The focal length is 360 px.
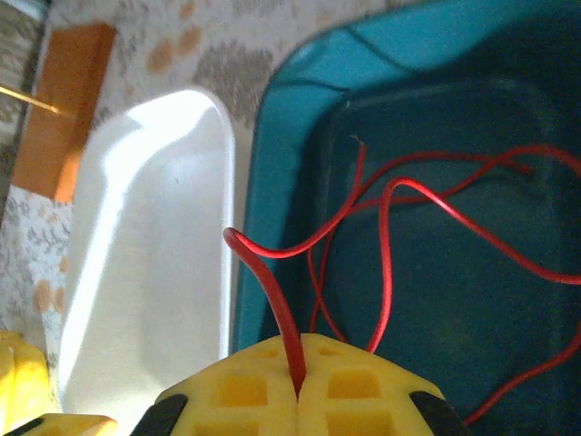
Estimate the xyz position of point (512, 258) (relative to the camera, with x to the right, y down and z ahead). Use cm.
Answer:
(11.3, 2.1, 18.0)

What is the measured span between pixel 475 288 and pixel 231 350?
135mm

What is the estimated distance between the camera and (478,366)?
7.25 inches

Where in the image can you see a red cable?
[270,295]

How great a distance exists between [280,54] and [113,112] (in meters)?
0.218

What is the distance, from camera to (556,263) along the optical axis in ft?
0.570

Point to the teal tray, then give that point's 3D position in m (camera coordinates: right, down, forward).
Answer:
(292, 127), at (0.000, -0.056, 0.219)

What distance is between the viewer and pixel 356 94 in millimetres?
225

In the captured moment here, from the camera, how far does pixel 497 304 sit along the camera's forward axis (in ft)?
0.604

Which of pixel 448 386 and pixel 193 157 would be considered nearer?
pixel 448 386

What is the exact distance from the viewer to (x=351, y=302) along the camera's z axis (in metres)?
0.223

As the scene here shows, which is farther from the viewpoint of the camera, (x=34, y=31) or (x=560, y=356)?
(x=34, y=31)

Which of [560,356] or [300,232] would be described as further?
[300,232]

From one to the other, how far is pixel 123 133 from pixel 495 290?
0.934ft

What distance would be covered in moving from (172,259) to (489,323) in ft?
0.802

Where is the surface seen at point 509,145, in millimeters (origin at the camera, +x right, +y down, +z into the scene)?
(118, -39, 191)

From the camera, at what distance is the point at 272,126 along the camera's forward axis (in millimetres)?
205

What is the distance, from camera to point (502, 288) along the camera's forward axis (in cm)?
18.4

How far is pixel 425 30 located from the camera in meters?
0.173
